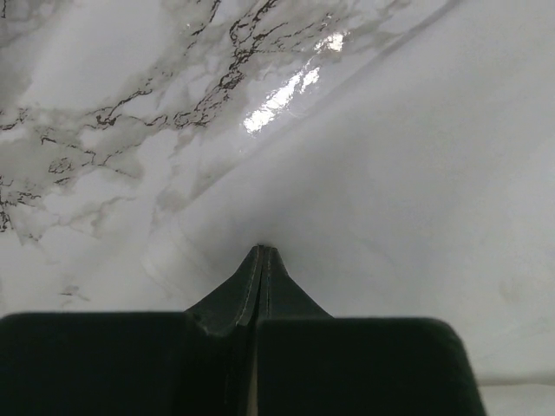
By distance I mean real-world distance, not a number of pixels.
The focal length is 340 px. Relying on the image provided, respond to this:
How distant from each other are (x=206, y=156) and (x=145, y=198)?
0.126 feet

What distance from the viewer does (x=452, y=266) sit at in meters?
0.14

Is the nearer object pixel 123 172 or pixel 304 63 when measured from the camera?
pixel 304 63

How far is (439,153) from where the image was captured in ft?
0.41

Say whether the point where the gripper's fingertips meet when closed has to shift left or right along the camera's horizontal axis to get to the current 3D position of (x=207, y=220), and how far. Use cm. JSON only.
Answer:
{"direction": "left", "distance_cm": 2.6}

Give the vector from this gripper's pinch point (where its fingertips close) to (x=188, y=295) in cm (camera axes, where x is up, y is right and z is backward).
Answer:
(-2.4, -4.0, -2.4)

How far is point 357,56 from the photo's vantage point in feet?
0.39

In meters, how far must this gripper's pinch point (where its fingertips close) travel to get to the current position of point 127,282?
0.08

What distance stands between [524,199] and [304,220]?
0.272 ft

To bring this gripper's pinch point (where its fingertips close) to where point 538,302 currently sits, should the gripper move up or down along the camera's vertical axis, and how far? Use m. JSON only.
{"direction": "down", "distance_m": 0.018}

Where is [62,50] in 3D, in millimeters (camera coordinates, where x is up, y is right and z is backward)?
(67, -91, -140)

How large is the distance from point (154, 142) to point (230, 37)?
54 mm

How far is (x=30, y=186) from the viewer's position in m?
0.17

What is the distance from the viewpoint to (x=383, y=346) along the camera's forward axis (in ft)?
0.10

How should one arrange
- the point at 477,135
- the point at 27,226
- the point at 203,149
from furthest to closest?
the point at 27,226, the point at 203,149, the point at 477,135

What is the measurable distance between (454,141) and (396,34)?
0.04 m

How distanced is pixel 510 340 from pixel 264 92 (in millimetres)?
147

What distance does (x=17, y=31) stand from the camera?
14.0cm

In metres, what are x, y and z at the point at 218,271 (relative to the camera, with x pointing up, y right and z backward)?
(-0.029, -0.030, -0.164)

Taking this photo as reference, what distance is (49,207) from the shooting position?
170 mm

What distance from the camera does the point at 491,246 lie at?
0.435 ft

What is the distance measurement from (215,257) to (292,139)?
6.7 cm

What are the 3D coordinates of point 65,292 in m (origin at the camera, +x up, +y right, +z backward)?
(-0.045, -0.121, -0.189)

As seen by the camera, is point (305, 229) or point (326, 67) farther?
point (305, 229)

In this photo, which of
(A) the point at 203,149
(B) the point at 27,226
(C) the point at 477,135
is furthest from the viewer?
(B) the point at 27,226

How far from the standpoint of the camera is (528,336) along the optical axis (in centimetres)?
14.3
